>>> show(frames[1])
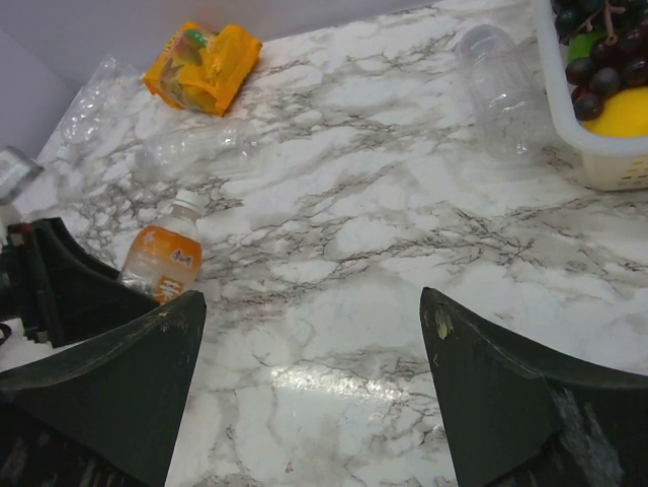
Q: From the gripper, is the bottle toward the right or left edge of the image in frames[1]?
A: left
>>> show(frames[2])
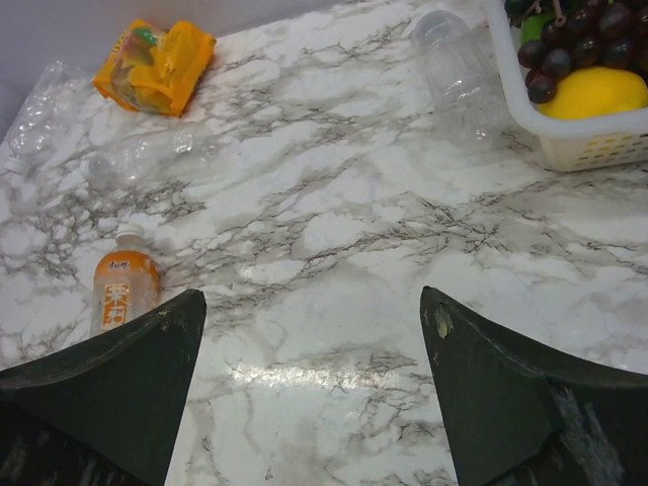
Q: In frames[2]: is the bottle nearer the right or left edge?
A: left
